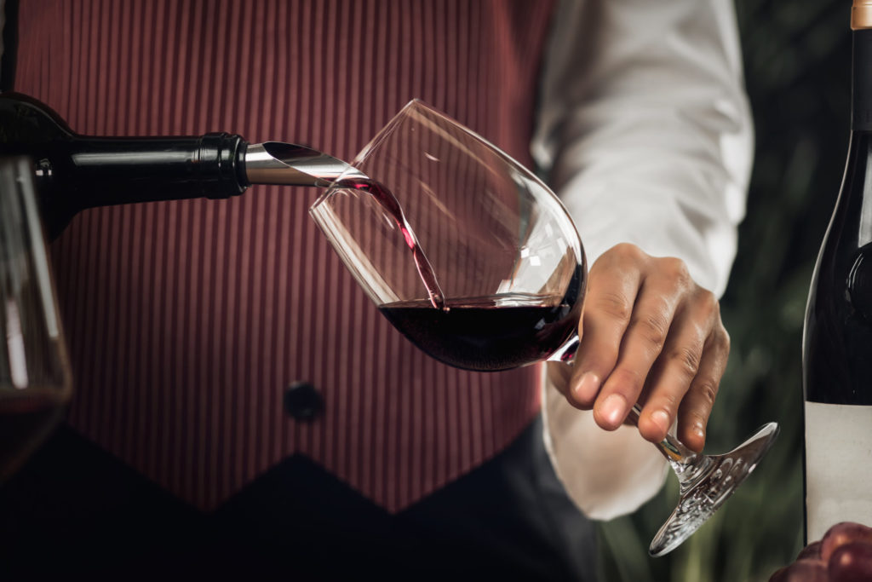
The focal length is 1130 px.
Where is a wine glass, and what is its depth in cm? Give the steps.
Pixel: (484, 271)
Endpoints: (363, 152), (722, 502)
Apparent size = √((722 - 363)² + (502 - 152)²) = 501 px
Actual size ≈ 21.1 cm
Depth = focal length × actual size / apparent size = 1130 × 21.1 / 501 = 47.6 cm
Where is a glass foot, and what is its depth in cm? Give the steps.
Pixel: (711, 488)
Endpoints: (650, 553), (773, 423)
Apparent size = √((773 - 650)² + (553 - 423)²) = 179 px
Actual size ≈ 7.8 cm
Depth = focal length × actual size / apparent size = 1130 × 7.8 / 179 = 49.2 cm
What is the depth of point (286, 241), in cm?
67.6
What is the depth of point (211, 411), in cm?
68.5
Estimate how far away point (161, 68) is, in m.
0.658
